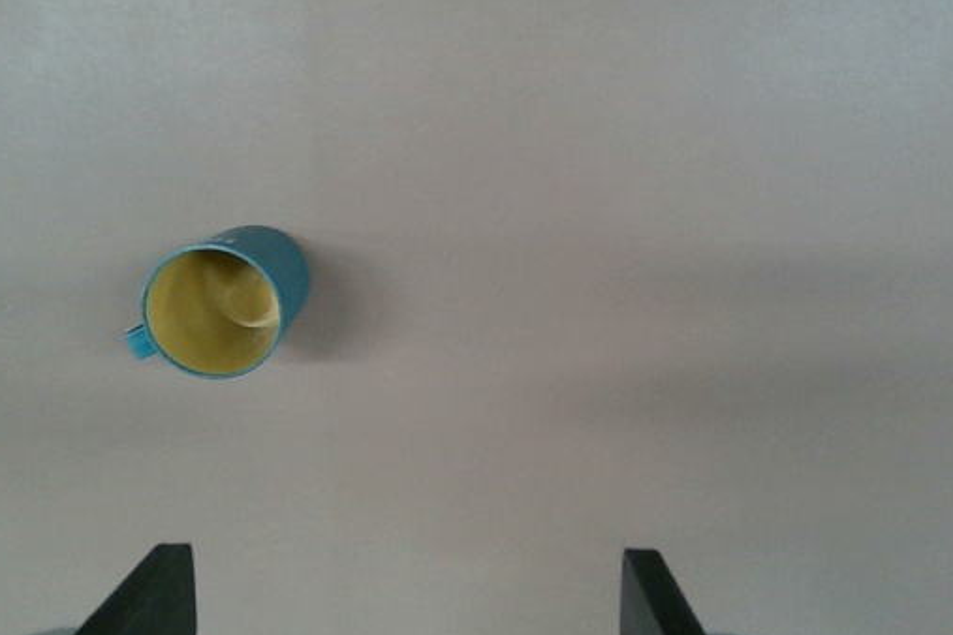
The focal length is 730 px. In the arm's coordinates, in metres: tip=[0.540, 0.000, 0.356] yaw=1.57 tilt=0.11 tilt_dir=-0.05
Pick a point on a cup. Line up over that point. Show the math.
Cup: at (222, 297)
Spot straight below the gripper: (445, 272)
Gap right in the picture ≈ -0.157 m
Gap up in the picture ≈ -0.015 m
Picture right, in the arm's axes = (cos(yaw), sin(yaw)) = (cos(1.57), sin(1.57)) = (0.001, 1.000)
Picture up, in the arm's axes = (-sin(yaw), cos(yaw)) = (-1.000, 0.001)
Move = gap right × picture right + gap up × picture up = -0.157 × (0.001, 1.000) + (-0.015) × (-1.000, 0.001) = (0.015, -0.157) m
New position = tip + move = (0.540, 0.000) + (0.015, -0.157) = (0.555, -0.157) m
Length of the move = √(0.015² + (-0.157)²) = 0.158 m
Lined up to begin with (within 0.02 m)? 0.158 ≥ 0.02, so no
